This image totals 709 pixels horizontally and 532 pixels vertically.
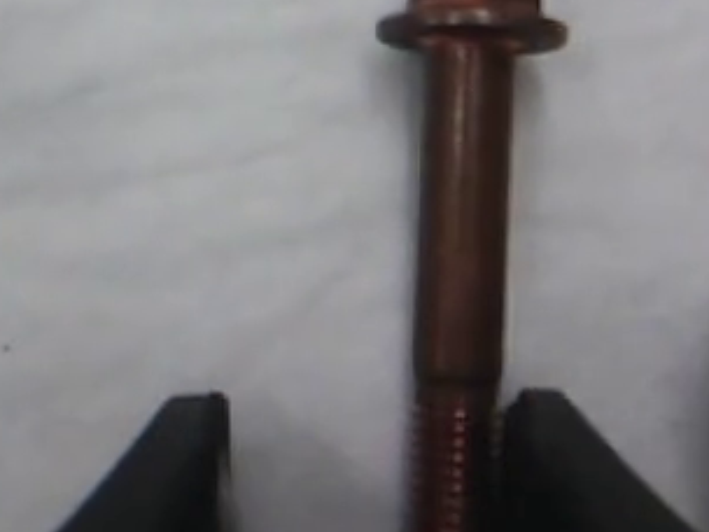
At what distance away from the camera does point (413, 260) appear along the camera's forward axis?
0.13m

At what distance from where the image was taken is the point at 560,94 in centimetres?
12.9

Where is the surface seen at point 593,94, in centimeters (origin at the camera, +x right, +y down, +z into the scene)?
(2.7, -1.9, 12.9)

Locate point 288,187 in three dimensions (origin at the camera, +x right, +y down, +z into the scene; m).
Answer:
(-0.007, -0.009, 0.127)

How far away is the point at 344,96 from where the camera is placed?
127mm

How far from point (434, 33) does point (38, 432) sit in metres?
0.06

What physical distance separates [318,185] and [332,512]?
0.115ft

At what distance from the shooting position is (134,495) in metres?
0.10

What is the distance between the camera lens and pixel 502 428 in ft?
0.40

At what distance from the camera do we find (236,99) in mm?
127

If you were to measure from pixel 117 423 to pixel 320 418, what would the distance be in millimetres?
22

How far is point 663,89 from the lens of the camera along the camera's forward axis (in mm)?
129

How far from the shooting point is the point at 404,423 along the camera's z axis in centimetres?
12.8

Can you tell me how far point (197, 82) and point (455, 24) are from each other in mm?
32

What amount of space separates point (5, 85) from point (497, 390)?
6.3 centimetres

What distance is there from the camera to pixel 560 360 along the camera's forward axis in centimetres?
12.9

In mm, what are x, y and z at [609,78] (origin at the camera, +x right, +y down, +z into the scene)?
(29, -21, 129)
